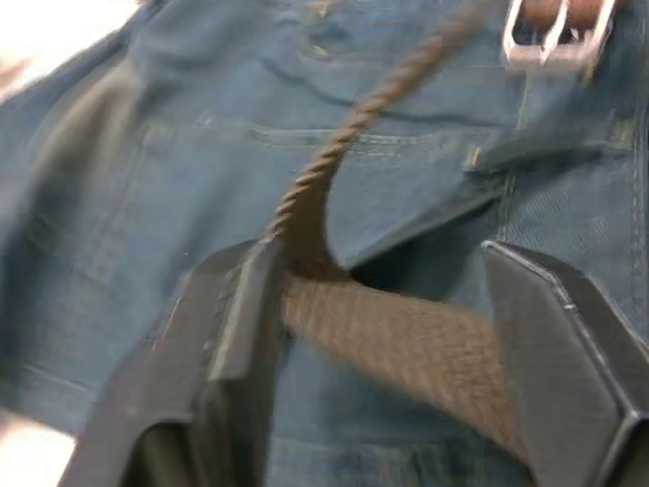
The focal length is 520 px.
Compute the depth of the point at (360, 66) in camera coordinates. about 9 in
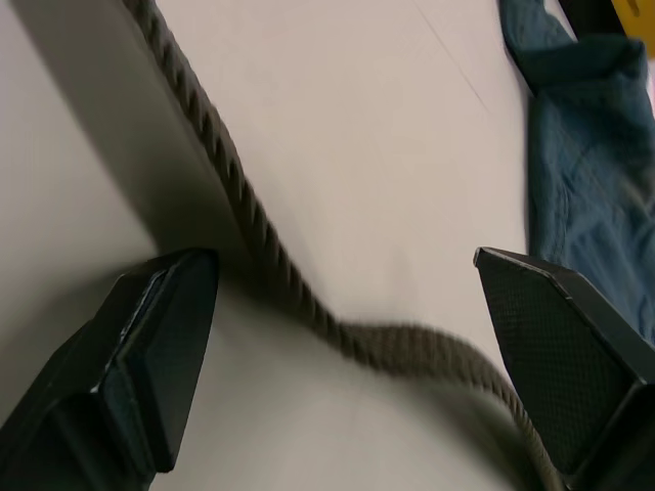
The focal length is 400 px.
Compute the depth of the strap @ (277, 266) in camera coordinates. about 4 in
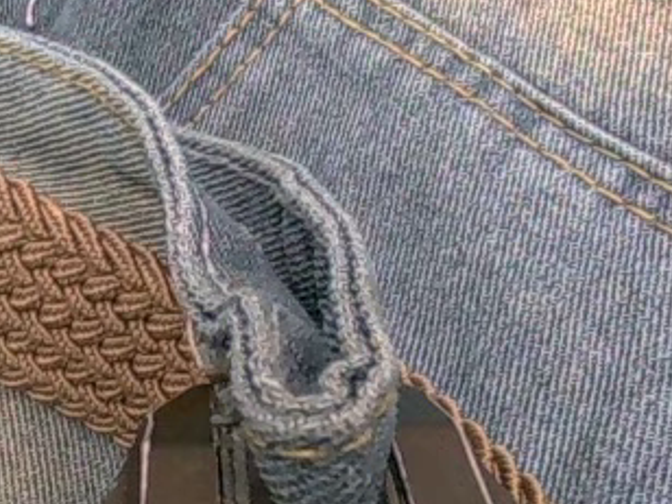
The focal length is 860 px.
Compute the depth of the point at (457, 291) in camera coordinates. about 4 in
